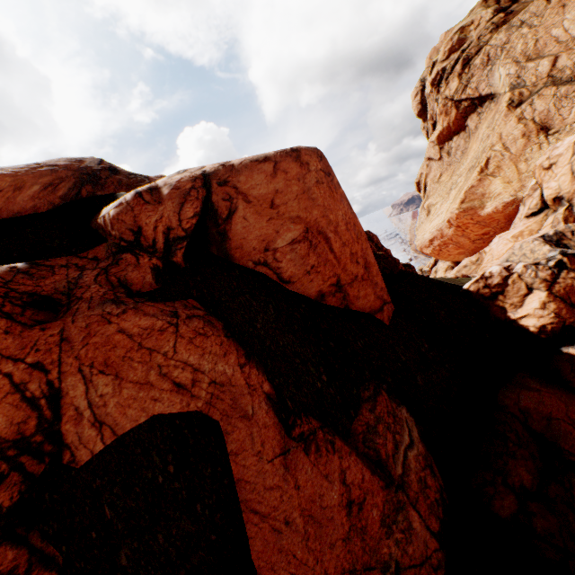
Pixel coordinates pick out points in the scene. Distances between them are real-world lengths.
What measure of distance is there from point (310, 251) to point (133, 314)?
12.8 ft

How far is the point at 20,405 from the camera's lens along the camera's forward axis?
411cm

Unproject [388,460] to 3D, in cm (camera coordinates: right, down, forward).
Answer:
(181, 310, 515)

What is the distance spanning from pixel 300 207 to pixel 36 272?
5424 millimetres

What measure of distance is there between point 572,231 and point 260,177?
10.5m

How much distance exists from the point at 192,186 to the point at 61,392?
466 cm

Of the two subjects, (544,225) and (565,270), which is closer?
(565,270)

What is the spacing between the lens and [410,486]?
502 cm

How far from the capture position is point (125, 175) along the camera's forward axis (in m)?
9.65

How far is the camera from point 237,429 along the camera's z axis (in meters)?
4.79

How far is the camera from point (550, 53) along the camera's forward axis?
73.7ft

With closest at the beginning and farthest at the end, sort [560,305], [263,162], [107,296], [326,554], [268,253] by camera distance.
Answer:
1. [326,554]
2. [107,296]
3. [268,253]
4. [263,162]
5. [560,305]

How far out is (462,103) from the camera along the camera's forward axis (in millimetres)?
28734

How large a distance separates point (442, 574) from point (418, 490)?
1164 mm

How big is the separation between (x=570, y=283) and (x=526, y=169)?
65.5 feet

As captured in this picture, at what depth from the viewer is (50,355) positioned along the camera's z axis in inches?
178

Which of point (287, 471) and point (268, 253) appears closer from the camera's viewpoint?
point (287, 471)

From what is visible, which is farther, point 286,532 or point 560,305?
point 560,305

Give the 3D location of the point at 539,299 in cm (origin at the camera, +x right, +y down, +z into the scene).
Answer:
(720, 35, 821)

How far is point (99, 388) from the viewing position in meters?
4.55

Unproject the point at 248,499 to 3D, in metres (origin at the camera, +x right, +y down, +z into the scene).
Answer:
(-0.60, 3.23, 4.39)

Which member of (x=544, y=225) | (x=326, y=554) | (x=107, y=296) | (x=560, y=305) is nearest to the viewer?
(x=326, y=554)

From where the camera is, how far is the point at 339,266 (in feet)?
22.6
